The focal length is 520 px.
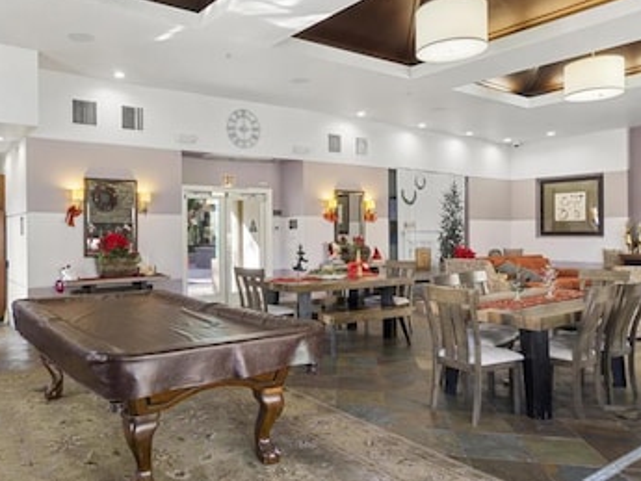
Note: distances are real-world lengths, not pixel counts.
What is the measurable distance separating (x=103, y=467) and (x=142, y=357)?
3.78 ft

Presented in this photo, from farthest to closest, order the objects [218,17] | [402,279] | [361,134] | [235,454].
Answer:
[361,134], [402,279], [218,17], [235,454]

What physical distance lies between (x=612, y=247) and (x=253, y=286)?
32.2ft

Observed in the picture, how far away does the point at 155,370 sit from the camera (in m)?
2.32

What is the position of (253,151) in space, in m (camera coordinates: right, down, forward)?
(-1.21, -1.54, 8.92)

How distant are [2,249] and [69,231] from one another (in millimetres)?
1784

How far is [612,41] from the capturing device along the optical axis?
22.5 feet

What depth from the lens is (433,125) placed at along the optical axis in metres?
11.4

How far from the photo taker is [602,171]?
1268 centimetres

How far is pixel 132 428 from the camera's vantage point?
2.51 meters

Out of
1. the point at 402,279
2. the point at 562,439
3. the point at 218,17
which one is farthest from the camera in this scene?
the point at 402,279

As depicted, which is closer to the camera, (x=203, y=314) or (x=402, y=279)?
(x=203, y=314)

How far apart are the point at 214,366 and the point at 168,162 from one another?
5871 mm

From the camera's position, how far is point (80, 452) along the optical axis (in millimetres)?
3102

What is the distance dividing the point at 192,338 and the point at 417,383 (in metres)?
2.86

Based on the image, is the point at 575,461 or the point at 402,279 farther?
the point at 402,279

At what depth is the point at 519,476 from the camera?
3.20m

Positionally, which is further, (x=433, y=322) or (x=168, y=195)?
(x=168, y=195)

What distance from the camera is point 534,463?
3400 mm

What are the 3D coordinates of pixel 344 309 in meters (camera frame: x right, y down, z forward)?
(0.24, 0.83, 6.48)

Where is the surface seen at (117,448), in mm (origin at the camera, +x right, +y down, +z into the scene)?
(-1312, 1343, 3186)

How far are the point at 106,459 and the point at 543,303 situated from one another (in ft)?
11.5

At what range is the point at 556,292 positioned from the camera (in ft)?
17.0
